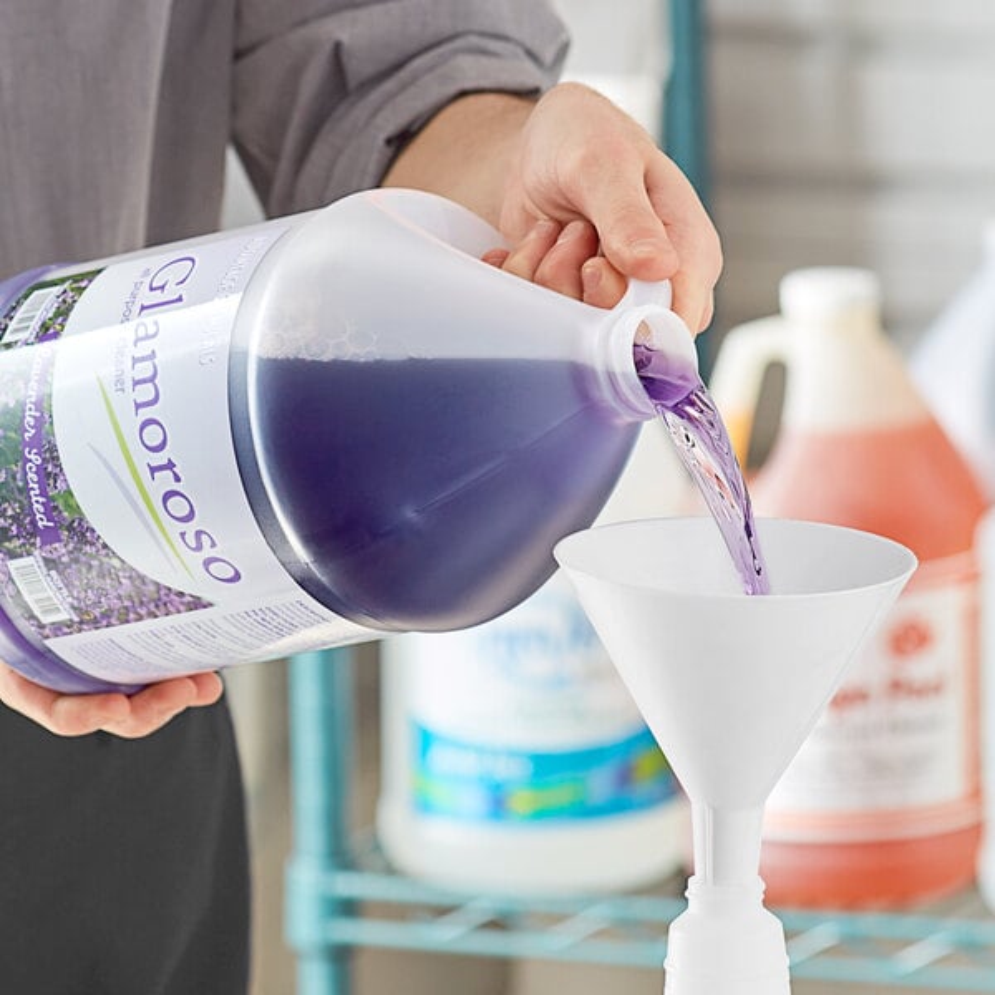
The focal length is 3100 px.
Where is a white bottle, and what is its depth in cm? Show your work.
Pixel: (531, 742)
Edge pixels: (481, 888), (647, 427)
Apparent size = √((647 − 481)² + (888 − 427)²) = 490 px
Actual size ≈ 25.3 cm
Distance from the camera = focal length × actual size / apparent size = 3100 × 25.3 / 490 = 160.1 cm
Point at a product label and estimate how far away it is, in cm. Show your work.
Pixel: (896, 725)
Edge pixels: (839, 841), (975, 569)
Apparent size = √((975 − 839)² + (841 − 569)²) = 304 px
Actual size ≈ 15.1 cm
Distance from the camera = focal length × actual size / apparent size = 3100 × 15.1 / 304 = 154.0 cm
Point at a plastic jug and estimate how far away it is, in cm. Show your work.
Pixel: (921, 655)
Edge pixels: (831, 267), (901, 899)
Apparent size = √((901 − 831)² + (899 − 267)²) = 636 px
Actual size ≈ 31.6 cm
Distance from the camera = focal length × actual size / apparent size = 3100 × 31.6 / 636 = 154.0 cm
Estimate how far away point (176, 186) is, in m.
1.33
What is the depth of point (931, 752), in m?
1.55
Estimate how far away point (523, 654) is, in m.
1.59
